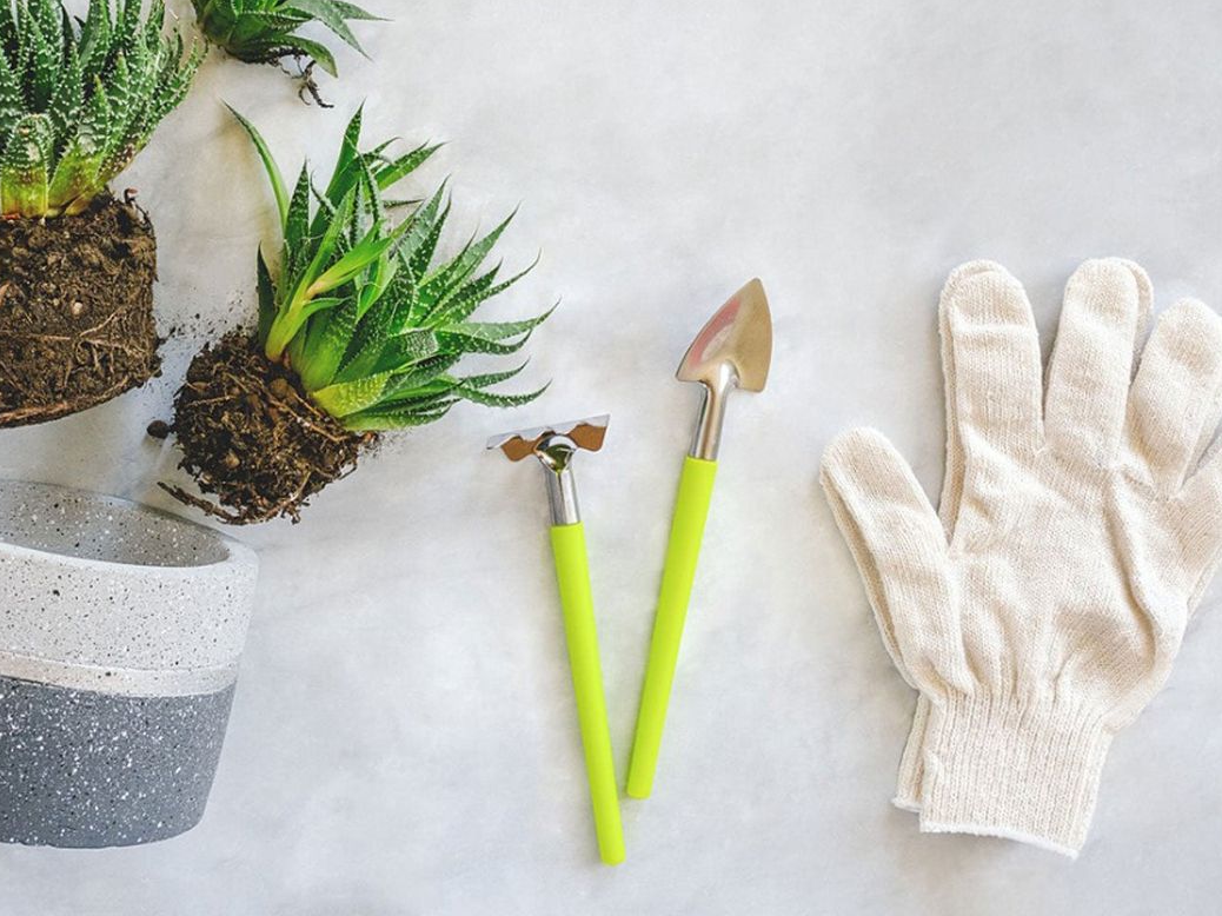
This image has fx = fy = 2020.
Of the two, the concrete planter pot at (37,662) and the glove cuff at (1011,770), the farther is the glove cuff.
The true length of the neon yellow handle at (669,619), not its pixel size, is 13.5cm.
The breadth of the glove cuff at (1011,770) is about 7.1cm.
Between the neon yellow handle at (669,619) and the exposed root ball at (32,312), the one lying at greater depth is the neon yellow handle.
Going straight from the garden trowel at (716,371) to the white pot rim at (52,585) covers 27.0cm.
The estimated distance from the exposed root ball at (32,312) to the glove cuff at (1011,770) is 42.4cm.
End to end, the garden trowel at (716,371) spans about 20.8cm.
